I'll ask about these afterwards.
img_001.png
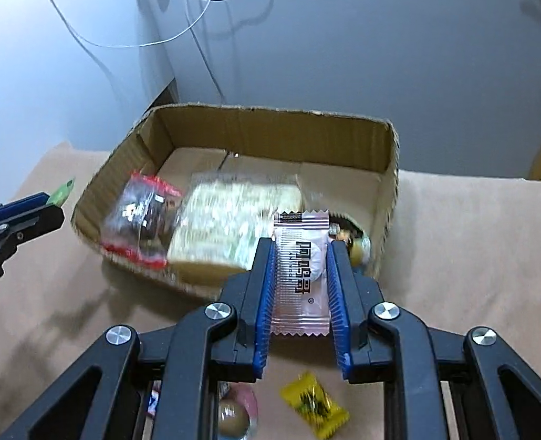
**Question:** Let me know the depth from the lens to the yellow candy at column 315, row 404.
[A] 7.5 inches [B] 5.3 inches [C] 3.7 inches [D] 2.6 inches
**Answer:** A

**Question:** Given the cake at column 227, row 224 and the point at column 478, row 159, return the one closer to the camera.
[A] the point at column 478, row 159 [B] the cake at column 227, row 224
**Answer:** B

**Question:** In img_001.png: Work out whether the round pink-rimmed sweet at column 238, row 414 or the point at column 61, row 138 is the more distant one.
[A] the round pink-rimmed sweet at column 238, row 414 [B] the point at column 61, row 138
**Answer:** B

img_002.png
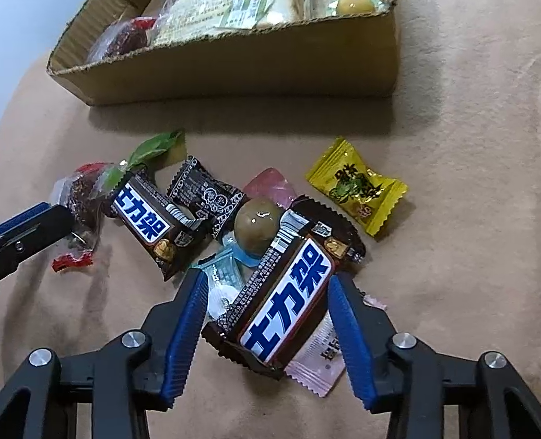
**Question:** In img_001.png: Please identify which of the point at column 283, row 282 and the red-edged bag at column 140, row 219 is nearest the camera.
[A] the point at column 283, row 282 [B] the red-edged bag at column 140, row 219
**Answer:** A

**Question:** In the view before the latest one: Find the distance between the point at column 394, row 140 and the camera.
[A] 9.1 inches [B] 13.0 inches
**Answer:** A

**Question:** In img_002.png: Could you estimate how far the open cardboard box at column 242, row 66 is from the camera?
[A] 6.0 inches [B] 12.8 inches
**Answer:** A

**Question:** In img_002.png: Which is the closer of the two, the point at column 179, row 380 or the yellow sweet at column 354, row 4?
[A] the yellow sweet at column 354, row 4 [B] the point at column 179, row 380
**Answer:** B

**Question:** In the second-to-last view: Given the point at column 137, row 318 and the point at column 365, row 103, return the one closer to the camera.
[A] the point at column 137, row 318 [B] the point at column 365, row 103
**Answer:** A

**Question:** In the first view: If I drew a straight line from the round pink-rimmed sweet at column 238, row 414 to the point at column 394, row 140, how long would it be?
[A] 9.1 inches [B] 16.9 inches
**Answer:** A

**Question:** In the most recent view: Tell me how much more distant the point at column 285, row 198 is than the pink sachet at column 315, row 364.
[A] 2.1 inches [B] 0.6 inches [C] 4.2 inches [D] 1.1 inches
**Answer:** D

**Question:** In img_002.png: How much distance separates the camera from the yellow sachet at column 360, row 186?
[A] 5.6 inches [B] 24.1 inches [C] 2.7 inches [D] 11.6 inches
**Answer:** A

